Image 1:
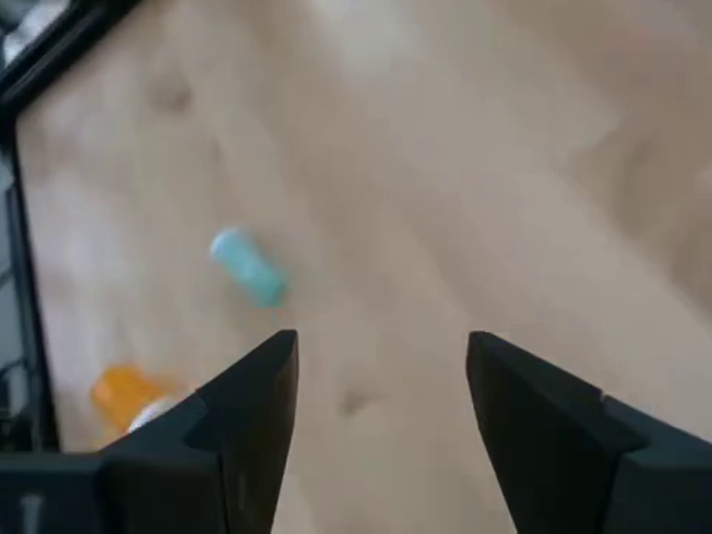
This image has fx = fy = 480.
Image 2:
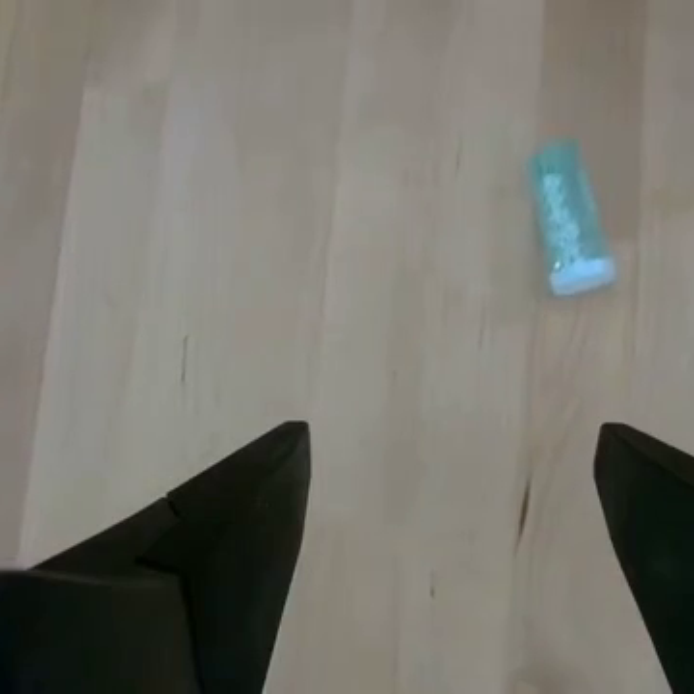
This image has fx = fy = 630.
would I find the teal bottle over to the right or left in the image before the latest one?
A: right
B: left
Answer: B: left
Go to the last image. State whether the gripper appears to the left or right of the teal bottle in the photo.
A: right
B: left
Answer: B: left
